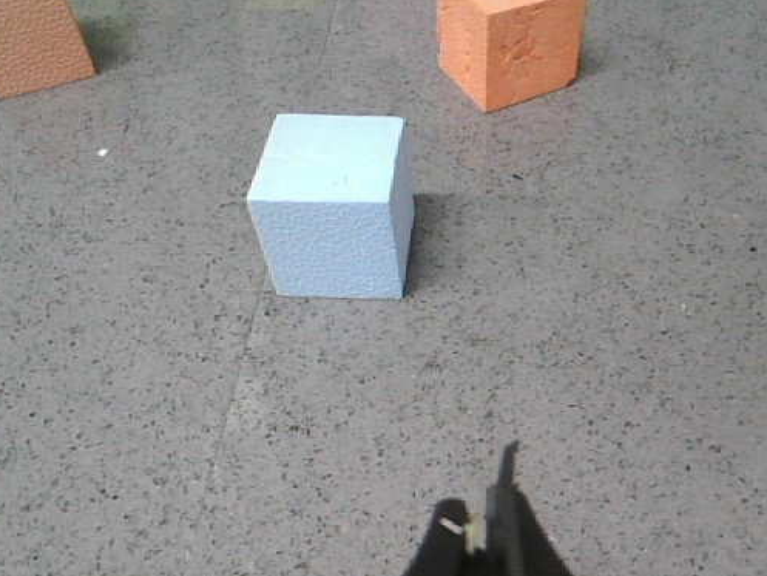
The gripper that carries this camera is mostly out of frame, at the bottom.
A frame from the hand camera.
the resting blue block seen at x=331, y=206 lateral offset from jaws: Left by 6.2 cm.
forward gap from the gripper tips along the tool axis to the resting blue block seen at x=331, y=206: 21.7 cm.
